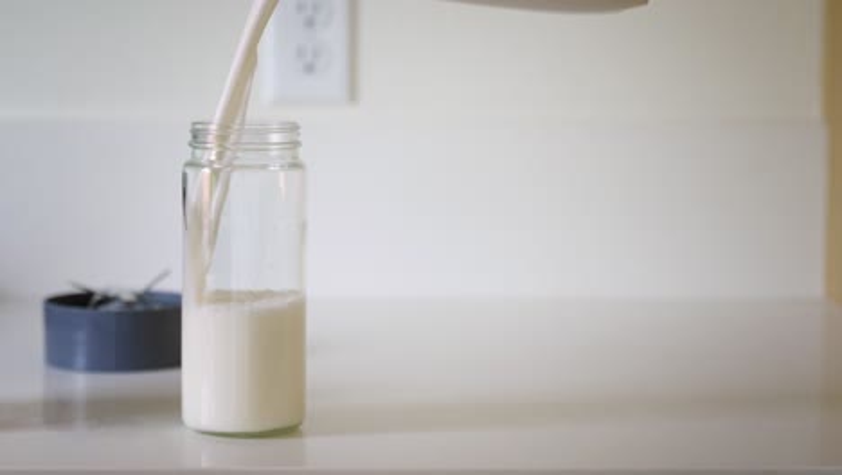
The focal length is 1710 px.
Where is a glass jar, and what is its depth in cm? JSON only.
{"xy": [243, 281], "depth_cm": 92.7}
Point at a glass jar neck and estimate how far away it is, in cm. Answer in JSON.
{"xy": [245, 143], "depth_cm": 91.3}
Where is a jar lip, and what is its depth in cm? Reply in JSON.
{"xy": [245, 135], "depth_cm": 91.1}
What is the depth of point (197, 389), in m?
0.901
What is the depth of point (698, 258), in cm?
135.6
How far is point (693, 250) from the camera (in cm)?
135.5
